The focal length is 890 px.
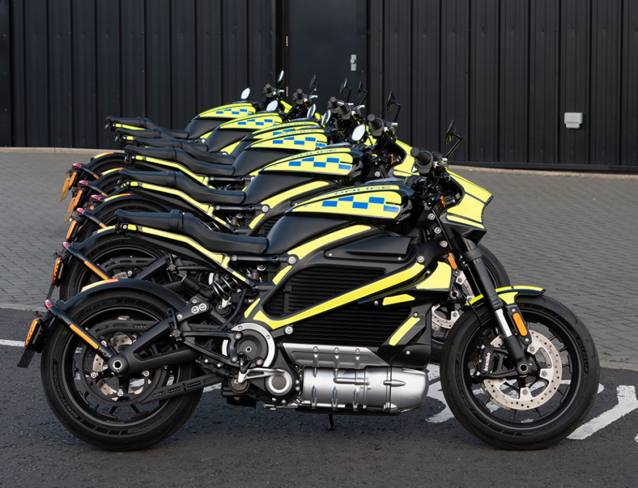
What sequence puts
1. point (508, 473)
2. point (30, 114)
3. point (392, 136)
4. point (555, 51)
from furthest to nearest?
point (30, 114) → point (555, 51) → point (392, 136) → point (508, 473)

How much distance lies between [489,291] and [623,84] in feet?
37.4

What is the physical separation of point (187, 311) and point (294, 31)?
1294cm

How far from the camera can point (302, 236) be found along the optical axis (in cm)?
422

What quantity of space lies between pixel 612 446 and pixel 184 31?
1406cm

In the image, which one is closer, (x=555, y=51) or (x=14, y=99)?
(x=555, y=51)

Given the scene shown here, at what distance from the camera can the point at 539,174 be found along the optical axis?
14727mm

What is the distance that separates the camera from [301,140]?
691cm

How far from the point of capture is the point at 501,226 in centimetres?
1045

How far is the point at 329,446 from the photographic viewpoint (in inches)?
164

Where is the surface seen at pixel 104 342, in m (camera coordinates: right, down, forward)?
(-0.97, 0.44, 4.04)

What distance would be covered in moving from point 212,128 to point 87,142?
8544mm

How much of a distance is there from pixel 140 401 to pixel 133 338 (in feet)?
0.96

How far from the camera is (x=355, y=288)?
13.4 ft

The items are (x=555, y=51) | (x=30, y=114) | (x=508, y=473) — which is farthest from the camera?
(x=30, y=114)

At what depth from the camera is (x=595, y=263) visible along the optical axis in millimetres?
8422

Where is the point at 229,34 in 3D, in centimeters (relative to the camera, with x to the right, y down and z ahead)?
(-166, -391, 1658)

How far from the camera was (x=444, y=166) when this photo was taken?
162 inches

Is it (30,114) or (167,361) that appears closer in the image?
(167,361)

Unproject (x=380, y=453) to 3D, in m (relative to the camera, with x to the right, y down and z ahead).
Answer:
(0.29, 0.96, 4.10)

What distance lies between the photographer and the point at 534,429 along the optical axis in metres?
4.09

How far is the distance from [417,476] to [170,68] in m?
14.1

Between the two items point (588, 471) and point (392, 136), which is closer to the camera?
point (588, 471)
